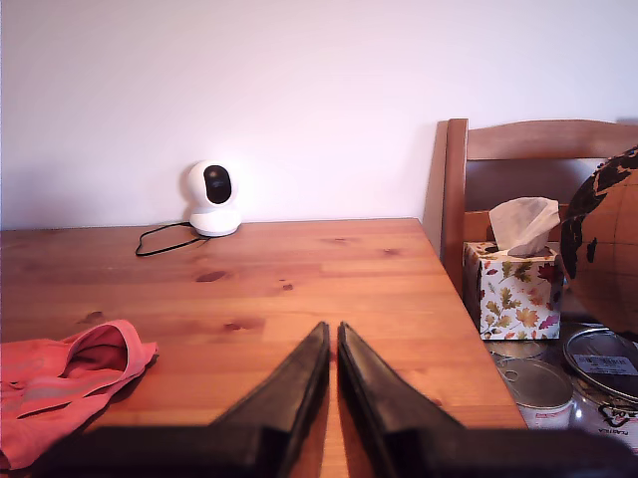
estimated depth of the underwear located at <65, 382> (inches) ... 15.1
deeper object, point <290, 255> vs point <419, 207> ... point <419, 207>
estimated 3D distance, the underwear located at <65, 382> to point <140, 239> (inches) ... 15.0
sensor-to-point <110, 246> distance (inches) ... 28.1
est. distance point <419, 207> to point <269, 173> (inches) ... 10.6
Euclidean point <499, 160>–point <202, 57> (inches) ... 19.8
sensor-to-point <499, 160> distance (inches) ... 30.0
point <140, 239> depth (from camera) (inches) ... 28.9
